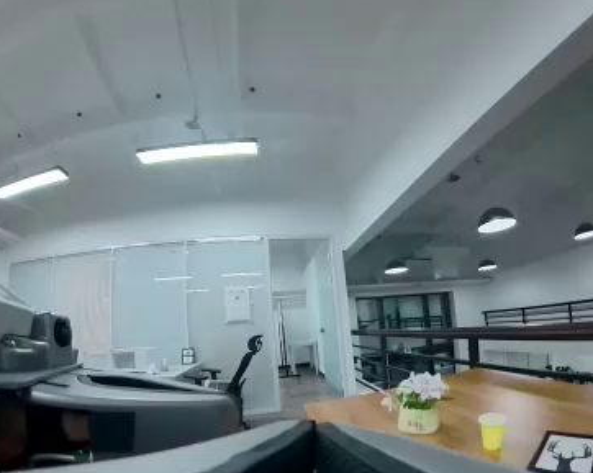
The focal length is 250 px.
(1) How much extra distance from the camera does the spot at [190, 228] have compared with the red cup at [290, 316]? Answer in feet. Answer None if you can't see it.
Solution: None
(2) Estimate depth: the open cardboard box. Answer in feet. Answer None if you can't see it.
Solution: None
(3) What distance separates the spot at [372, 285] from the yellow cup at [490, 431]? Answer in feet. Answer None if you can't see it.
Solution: 18.0 ft.
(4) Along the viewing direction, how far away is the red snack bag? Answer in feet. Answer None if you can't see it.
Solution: None
